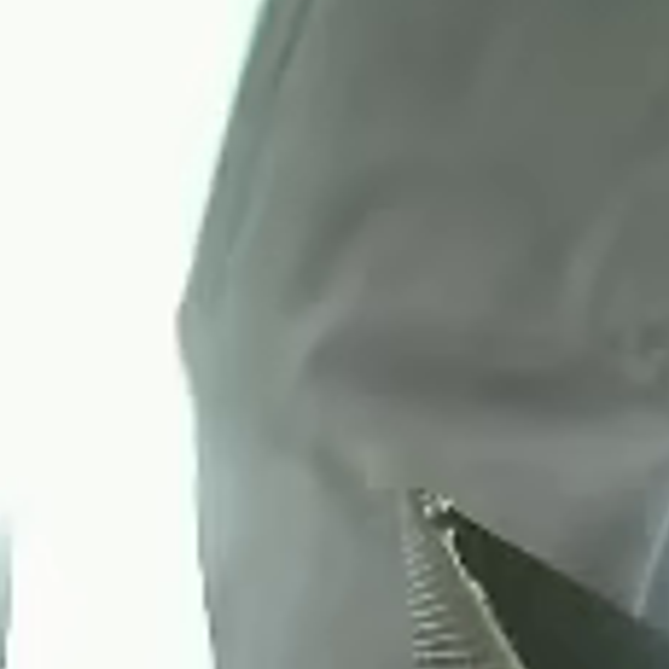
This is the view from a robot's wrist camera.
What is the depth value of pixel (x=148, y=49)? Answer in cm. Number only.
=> 22.6
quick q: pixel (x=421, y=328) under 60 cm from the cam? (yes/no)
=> yes
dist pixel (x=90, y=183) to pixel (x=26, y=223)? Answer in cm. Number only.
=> 1.3
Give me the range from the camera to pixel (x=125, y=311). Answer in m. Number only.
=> 0.256
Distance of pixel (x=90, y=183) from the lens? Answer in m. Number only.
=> 0.235
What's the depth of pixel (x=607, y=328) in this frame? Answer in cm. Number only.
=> 33.7
